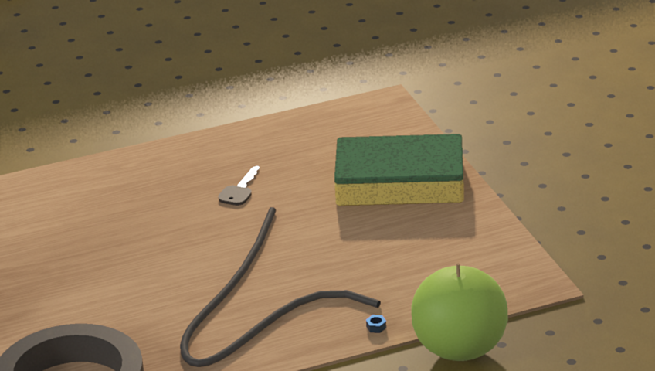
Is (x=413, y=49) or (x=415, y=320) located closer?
(x=415, y=320)

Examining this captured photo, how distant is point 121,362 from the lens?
1.41 meters

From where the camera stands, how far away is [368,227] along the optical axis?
5.171 ft

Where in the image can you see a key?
[238,191]

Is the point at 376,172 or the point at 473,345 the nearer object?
the point at 473,345

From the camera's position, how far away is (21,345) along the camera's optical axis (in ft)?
4.67

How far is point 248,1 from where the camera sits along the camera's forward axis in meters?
1.94

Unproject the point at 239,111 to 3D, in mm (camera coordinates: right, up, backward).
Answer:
(-77, 64, -1752)

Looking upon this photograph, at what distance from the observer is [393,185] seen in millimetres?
1591

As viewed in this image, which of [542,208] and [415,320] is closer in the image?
[415,320]

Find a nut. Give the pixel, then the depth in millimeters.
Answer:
(376, 324), 1453 millimeters

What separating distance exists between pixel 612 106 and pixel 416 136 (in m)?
0.19

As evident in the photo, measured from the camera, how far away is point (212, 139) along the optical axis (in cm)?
170.7

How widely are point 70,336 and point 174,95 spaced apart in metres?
0.40

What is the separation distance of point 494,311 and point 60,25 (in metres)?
0.68

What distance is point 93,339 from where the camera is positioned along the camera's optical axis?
143.1 cm

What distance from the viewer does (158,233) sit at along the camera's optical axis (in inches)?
62.41

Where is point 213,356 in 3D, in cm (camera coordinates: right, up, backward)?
(-8.1, -12.2, -143.2)

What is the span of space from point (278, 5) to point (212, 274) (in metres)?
0.46
